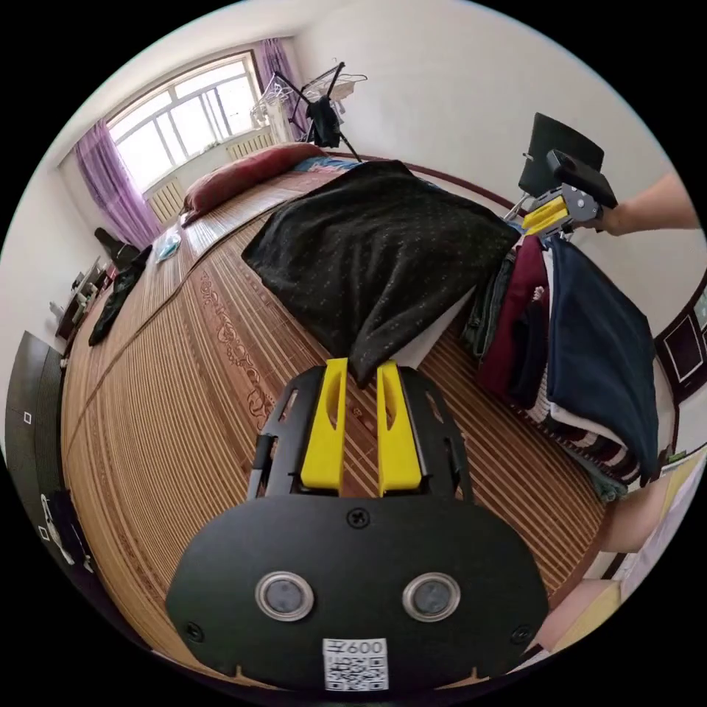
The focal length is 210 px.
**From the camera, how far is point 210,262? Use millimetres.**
495 millimetres.

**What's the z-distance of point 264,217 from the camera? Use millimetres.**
539 millimetres.

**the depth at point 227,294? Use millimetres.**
415 millimetres.

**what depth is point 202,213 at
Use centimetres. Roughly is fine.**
71 centimetres.

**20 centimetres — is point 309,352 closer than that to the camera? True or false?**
False.

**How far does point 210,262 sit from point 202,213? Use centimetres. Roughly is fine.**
60 centimetres.

